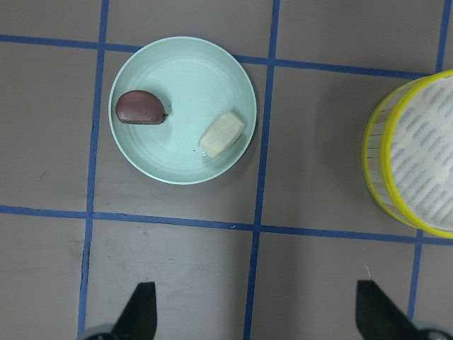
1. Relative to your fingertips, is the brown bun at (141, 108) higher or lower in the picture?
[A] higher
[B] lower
[A]
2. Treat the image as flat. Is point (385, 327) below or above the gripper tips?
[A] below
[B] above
[A]
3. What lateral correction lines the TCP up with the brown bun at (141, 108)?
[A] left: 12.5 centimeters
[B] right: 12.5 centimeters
[A]
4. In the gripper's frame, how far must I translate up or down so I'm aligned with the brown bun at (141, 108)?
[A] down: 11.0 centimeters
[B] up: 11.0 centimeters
[B]
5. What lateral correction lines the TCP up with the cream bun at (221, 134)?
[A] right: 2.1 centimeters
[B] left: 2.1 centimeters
[B]
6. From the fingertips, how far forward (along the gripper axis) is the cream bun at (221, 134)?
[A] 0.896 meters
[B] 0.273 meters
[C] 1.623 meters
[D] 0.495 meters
[B]
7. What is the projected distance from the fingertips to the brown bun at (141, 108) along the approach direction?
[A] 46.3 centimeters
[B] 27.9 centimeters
[B]
